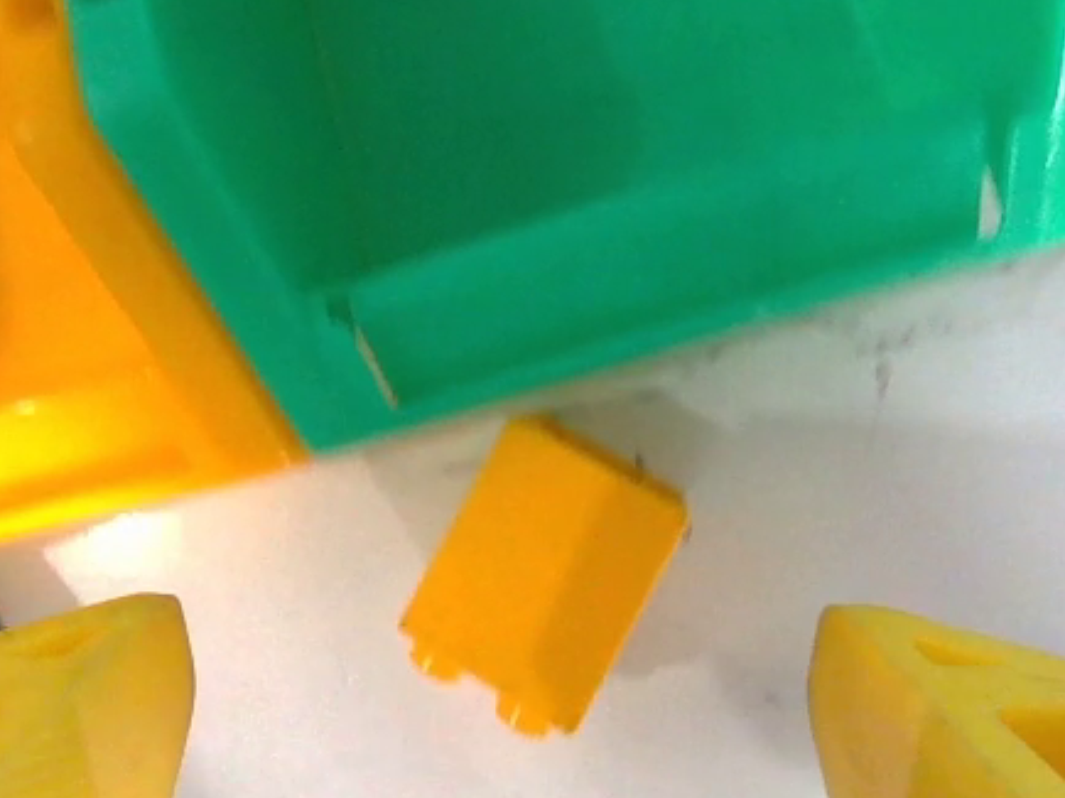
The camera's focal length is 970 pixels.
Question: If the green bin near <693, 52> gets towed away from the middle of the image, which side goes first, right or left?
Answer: Right.

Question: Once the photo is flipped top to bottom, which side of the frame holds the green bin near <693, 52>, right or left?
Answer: Right.

